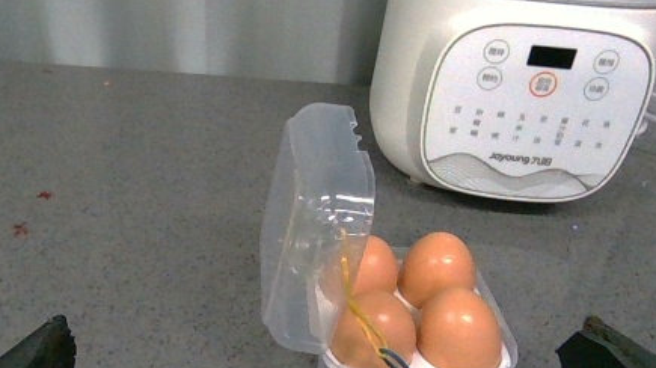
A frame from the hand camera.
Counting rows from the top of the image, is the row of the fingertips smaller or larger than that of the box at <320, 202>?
larger
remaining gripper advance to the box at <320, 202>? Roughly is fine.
0.14 m
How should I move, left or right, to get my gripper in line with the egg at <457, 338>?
right
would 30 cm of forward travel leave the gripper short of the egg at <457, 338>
no
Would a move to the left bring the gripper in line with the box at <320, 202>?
no
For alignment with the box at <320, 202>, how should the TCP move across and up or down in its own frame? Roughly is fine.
0.01 m right, then 0.05 m down
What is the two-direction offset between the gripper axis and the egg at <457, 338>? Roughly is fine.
0.08 m right, then 0.12 m down
